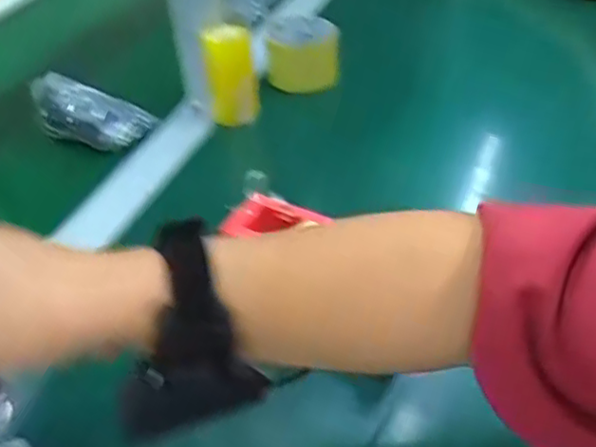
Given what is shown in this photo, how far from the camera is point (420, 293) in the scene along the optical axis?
30.2 cm

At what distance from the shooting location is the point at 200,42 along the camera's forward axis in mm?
671

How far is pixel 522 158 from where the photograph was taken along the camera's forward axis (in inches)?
49.76

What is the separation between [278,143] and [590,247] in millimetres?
1160

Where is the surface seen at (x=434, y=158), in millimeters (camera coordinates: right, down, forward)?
(276, -131, 1301)

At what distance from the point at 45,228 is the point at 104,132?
0.46 m

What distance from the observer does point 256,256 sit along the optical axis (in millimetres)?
281

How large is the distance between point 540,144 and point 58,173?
2.827 feet

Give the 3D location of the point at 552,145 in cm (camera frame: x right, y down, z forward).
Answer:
(47.1, -14.4, 118.8)

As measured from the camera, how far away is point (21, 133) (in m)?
0.97

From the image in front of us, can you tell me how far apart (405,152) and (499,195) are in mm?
227

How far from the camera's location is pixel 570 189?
1289 mm

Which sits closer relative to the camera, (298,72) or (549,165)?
(298,72)

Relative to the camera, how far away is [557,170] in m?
1.25

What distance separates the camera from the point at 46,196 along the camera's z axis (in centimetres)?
102.9

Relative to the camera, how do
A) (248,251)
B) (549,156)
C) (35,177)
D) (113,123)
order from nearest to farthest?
(248,251), (113,123), (35,177), (549,156)

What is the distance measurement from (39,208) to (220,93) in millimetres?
493

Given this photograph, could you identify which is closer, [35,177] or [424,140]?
[35,177]

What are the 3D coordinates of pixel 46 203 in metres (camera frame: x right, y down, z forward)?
(-0.406, -0.032, 1.031)

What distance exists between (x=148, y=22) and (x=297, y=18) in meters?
0.19

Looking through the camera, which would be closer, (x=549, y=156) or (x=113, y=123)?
(x=113, y=123)

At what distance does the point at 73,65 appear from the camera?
0.88 metres

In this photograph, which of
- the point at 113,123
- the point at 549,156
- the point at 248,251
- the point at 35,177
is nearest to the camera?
the point at 248,251
